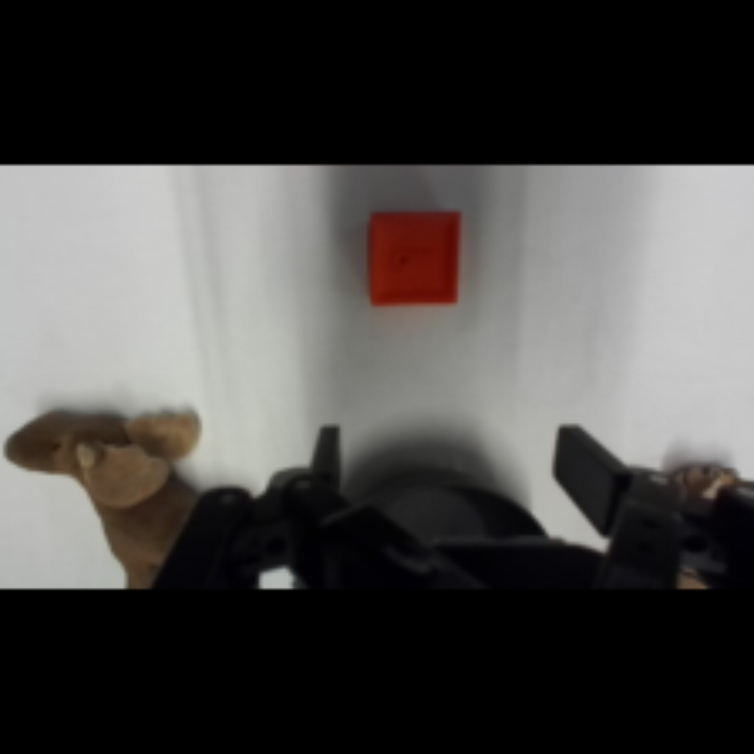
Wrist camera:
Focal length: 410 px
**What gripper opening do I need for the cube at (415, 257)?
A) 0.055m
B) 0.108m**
A

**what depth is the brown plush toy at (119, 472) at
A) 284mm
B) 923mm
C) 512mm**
A

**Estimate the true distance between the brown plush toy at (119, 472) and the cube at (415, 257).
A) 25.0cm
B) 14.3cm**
A

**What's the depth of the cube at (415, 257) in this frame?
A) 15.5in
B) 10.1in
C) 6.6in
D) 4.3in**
B

